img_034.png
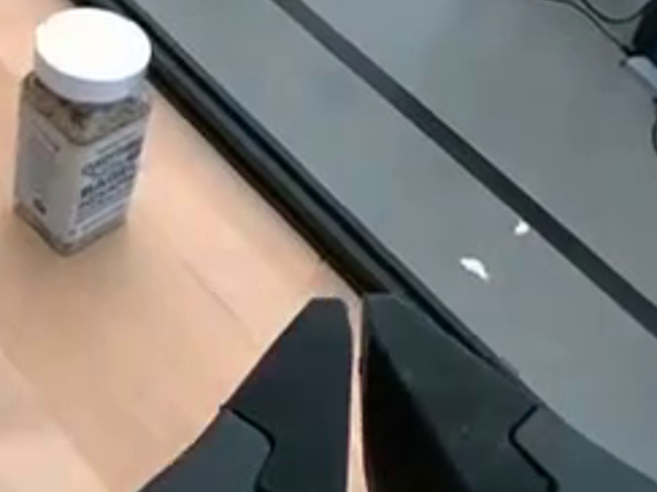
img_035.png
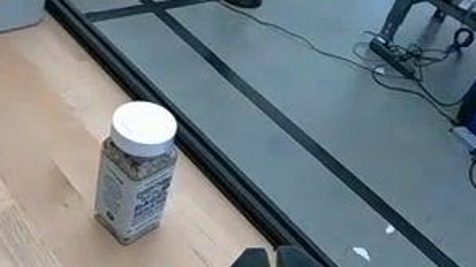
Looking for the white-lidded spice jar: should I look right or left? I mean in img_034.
Left
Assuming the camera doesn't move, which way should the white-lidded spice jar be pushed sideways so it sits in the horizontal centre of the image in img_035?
Right
